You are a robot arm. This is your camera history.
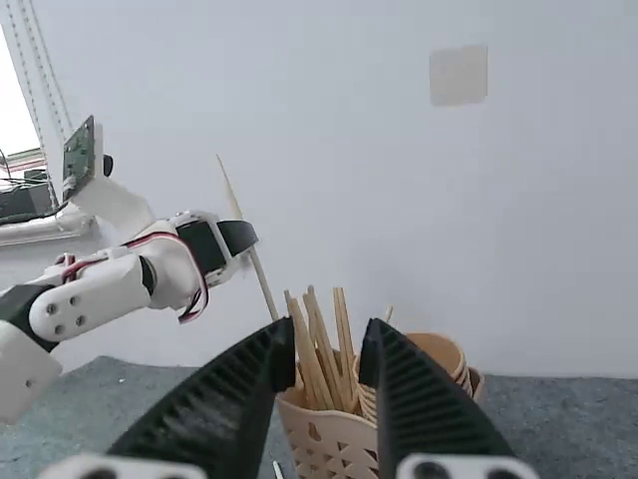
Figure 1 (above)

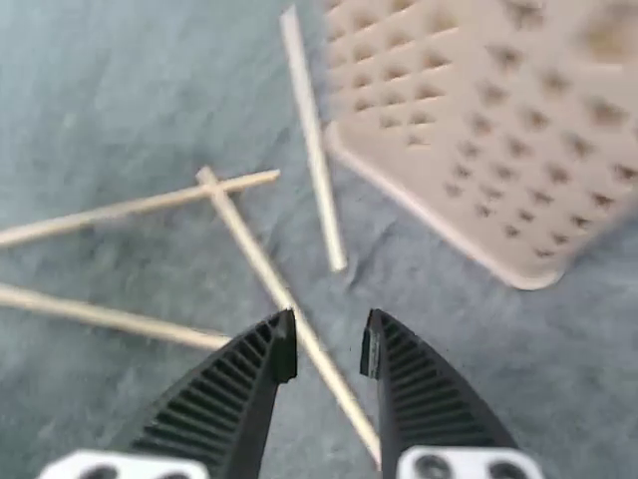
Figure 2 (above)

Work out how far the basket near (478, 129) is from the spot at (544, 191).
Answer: Approximately 3.3 centimeters
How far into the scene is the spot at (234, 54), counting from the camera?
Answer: Approximately 27.9 centimeters
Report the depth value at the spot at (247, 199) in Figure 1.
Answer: Approximately 62.0 centimeters
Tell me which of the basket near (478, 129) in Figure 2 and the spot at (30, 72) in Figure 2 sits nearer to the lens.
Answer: The basket near (478, 129) in Figure 2
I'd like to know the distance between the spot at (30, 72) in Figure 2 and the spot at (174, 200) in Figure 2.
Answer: Approximately 13.6 centimeters
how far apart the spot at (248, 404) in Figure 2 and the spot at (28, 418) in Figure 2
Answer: Approximately 16.8 centimeters
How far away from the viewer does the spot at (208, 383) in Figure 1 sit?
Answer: Approximately 9.7 centimeters
